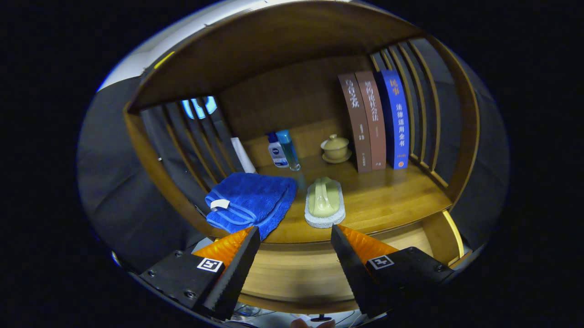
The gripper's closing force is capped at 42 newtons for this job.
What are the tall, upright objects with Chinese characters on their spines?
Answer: They are books.
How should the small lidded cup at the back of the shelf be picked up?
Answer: Grip it gently and keep it upright so the lid doesn't slide off.
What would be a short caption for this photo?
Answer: Gripper facing a wooden shelf
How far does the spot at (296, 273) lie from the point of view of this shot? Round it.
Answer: 20 centimetres
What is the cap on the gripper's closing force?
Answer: The closing force is capped at 42 newtons.
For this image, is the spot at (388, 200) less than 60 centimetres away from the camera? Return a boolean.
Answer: true
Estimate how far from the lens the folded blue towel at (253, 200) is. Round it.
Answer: 27 centimetres
